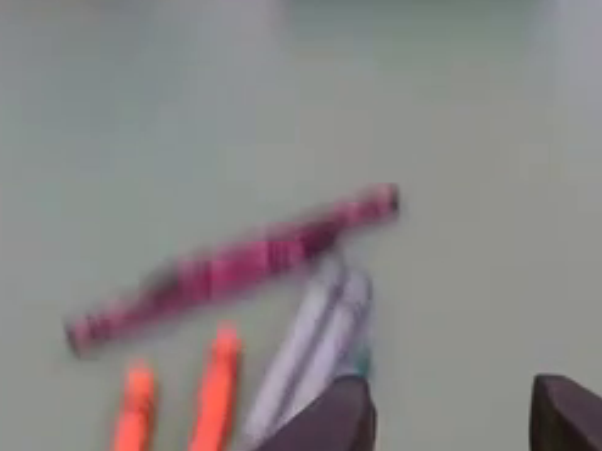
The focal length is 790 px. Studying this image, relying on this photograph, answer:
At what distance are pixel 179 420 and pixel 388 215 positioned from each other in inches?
4.07

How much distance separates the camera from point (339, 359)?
0.239m

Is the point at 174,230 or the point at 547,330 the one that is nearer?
the point at 547,330

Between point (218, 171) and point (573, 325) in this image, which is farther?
point (218, 171)

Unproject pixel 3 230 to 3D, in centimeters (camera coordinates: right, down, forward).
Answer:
(-11.1, 0.2, 31.1)

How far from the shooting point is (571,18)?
360mm

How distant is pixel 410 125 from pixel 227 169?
0.247 feet

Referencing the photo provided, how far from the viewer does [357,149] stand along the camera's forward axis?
315mm

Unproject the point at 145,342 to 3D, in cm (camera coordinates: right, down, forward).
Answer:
(-5.0, 3.9, 26.3)

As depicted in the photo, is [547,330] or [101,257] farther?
[101,257]

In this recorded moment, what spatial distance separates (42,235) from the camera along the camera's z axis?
0.306 m

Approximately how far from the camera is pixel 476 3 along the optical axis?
0.378 meters

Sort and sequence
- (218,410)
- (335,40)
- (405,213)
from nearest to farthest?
(218,410) → (405,213) → (335,40)

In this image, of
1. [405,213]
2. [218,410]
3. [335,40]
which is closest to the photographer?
[218,410]

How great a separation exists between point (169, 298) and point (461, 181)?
0.377ft

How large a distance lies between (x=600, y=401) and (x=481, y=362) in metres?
0.148

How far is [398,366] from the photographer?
24.0 centimetres

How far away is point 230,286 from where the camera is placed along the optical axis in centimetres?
27.0

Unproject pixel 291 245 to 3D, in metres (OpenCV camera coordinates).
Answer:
(-0.003, 0.007, 0.274)

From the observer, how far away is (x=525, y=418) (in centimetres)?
22.2

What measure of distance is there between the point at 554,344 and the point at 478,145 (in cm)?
9.8

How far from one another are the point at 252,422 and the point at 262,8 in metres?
0.236

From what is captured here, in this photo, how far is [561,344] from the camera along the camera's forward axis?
0.779ft
